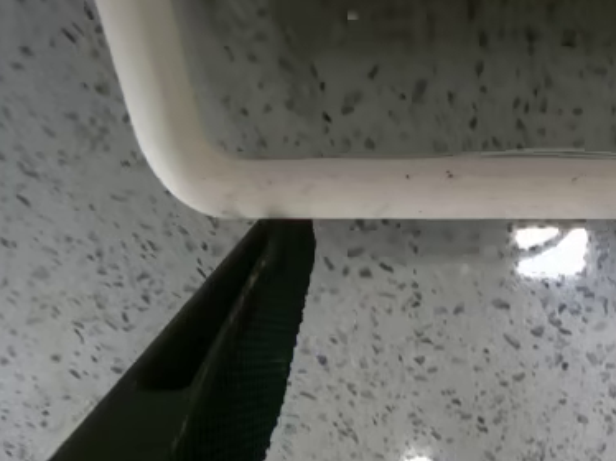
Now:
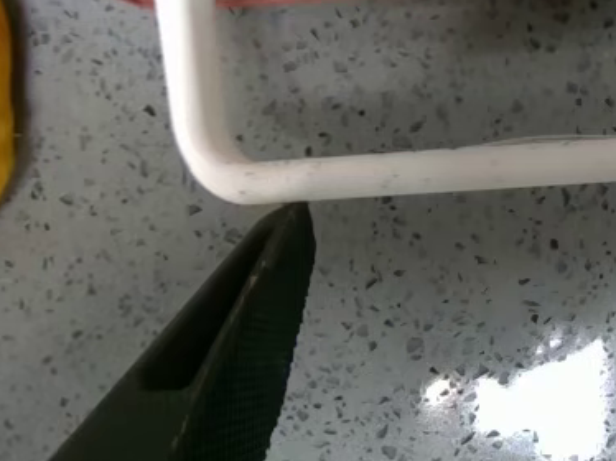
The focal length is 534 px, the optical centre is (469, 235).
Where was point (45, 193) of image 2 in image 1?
out of view
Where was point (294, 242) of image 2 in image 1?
on the gripper
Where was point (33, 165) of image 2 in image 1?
out of view
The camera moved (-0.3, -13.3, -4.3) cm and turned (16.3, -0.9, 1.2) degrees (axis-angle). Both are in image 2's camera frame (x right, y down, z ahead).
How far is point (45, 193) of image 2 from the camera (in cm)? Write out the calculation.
In image 1: out of view, so can't triangulate
Depth by eye ≈ 15.9 cm
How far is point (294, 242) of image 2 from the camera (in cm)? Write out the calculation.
In image 1: it moves with the camera, so can't triangulate
Depth by eye ≈ 10.6 cm
